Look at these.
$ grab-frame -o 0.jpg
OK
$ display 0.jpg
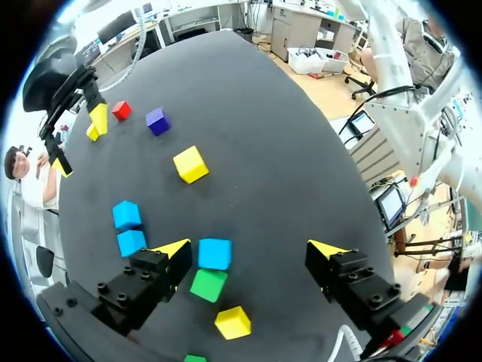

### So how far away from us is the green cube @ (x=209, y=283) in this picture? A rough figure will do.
From where the picture was taken, the green cube @ (x=209, y=283) is about 139 mm away.

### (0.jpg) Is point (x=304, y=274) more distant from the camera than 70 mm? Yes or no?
Yes

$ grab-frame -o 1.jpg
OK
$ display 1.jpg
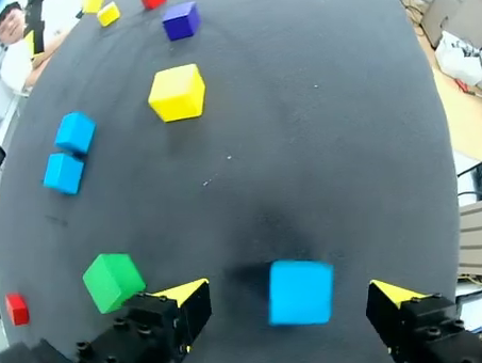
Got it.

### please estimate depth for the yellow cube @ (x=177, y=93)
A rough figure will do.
From where the picture was taken, the yellow cube @ (x=177, y=93) is about 142 mm away.

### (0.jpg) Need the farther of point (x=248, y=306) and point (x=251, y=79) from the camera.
Comparing point (x=248, y=306) with point (x=251, y=79), the object at greater depth is point (x=251, y=79).

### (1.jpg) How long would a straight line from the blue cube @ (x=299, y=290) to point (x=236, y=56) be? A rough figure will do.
Straight-line distance, the blue cube @ (x=299, y=290) to point (x=236, y=56): 191 mm.

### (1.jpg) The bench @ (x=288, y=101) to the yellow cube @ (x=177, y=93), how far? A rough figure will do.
Going straight from the bench @ (x=288, y=101) to the yellow cube @ (x=177, y=93) covers 82 mm.

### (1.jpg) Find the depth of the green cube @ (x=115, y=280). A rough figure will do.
As far as I can tell, the green cube @ (x=115, y=280) is 115 mm from the camera.

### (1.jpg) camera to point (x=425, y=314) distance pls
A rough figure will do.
Point (x=425, y=314) lies at roughly 46 mm from the camera.

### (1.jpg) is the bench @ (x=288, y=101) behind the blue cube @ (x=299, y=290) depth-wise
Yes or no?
Yes

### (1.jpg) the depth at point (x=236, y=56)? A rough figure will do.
Relative to the camera, point (x=236, y=56) sits at a depth of 183 mm.

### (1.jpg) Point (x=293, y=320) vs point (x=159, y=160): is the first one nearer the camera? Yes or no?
Yes

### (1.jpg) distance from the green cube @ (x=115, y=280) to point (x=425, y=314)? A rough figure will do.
Straight-line distance, the green cube @ (x=115, y=280) to point (x=425, y=314): 158 mm.

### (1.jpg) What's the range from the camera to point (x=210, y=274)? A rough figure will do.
Relative to the camera, point (x=210, y=274) sits at a depth of 135 mm.

